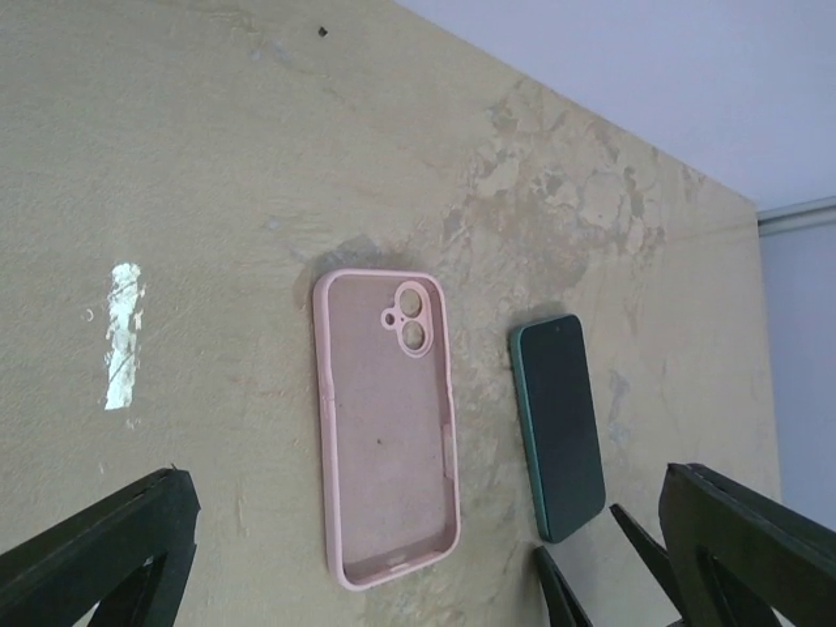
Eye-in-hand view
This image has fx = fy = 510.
How much do the fingers need to go left or right to get in line with the empty pink phone case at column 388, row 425? Left by 1.9cm.
How far forward along the gripper's pointing direction does the empty pink phone case sit relative to the gripper's fingertips? Around 14.4cm.
